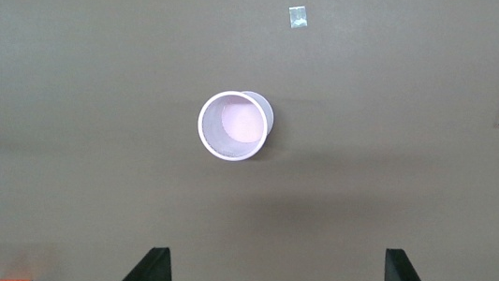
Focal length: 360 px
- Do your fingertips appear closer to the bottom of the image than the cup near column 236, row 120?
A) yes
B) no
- A
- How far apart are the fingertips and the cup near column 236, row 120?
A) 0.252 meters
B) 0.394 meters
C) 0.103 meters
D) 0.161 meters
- B
